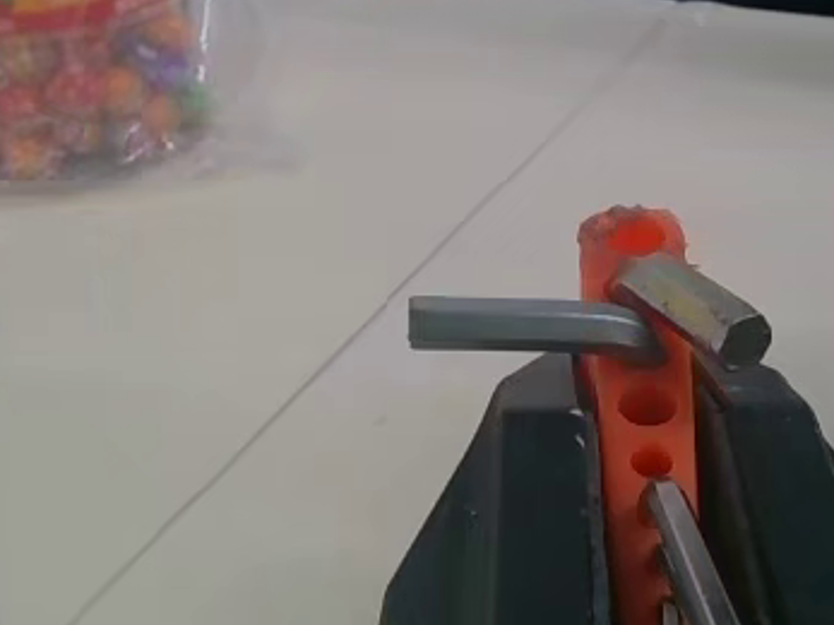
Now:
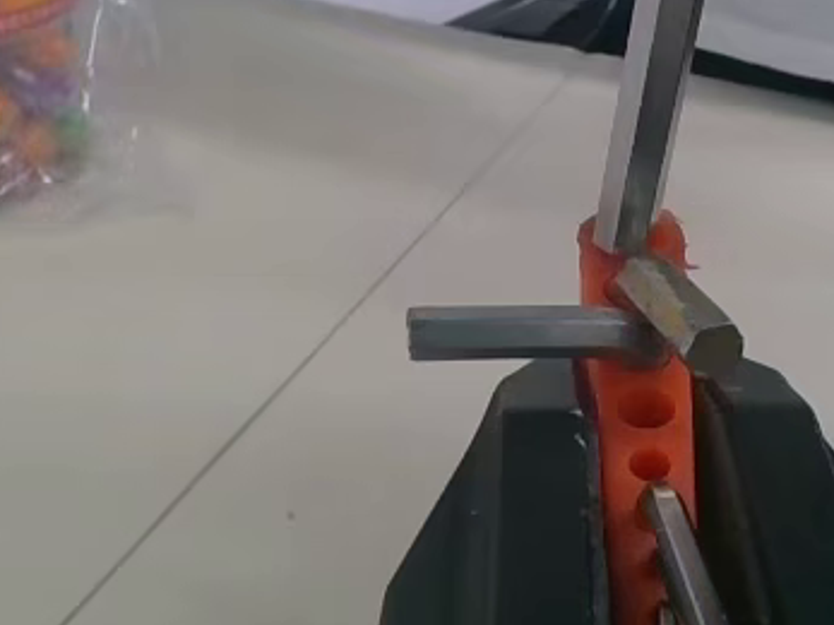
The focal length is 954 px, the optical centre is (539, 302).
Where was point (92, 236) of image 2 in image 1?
[211, 194]
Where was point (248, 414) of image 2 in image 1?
[346, 340]
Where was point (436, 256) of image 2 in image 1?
[525, 196]
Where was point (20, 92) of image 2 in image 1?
[143, 67]
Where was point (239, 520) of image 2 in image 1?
[335, 429]
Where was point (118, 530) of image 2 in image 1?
[230, 437]
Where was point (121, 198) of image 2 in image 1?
[237, 160]
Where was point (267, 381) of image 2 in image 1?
[364, 310]
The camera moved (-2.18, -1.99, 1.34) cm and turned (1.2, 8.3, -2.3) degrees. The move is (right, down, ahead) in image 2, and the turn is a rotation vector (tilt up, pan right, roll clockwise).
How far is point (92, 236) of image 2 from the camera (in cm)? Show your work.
Same point in image 1: (211, 194)
Lens distortion: small
Corrected for the turn = (211, 194) rotated by (-1.2, -8.3, 2.3) degrees = (53, 191)
Parallax in y = 191 - 236 = -45 px
Pixels from centre = 191 - 302 = -111 px
Depth = (focal length · move down - pixels from centre · move ahead) / parallax = (954 · (-1.99) - (-111) · 1.34) / (-45) = (-1898.46 - (-148.74)) / (-45) = -1749.72 / (-45) = 38.9 cm
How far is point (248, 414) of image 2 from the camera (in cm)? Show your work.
Same point in image 1: (346, 340)
Lens distortion: small
Corrected for the turn = (346, 340) rotated by (-1.2, -8.3, 2.3) degrees = (195, 351)
Parallax in y = 351 - 414 = -63 px
Pixels from centre = 351 - 302 = 49 px
Depth = (focal length · move down - pixels from centre · move ahead) / parallax = (954 · (-1.99) - 49 · 1.34) / (-63) = (-1898.46 - 65.66) / (-63) = -1964.12 / (-63) = 31.2 cm
